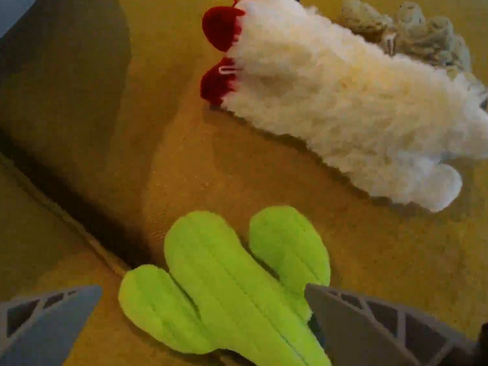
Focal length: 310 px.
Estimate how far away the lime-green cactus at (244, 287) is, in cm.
15.1
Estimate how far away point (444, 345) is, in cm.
6.1
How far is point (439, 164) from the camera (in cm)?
14.8
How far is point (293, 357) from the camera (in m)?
0.137
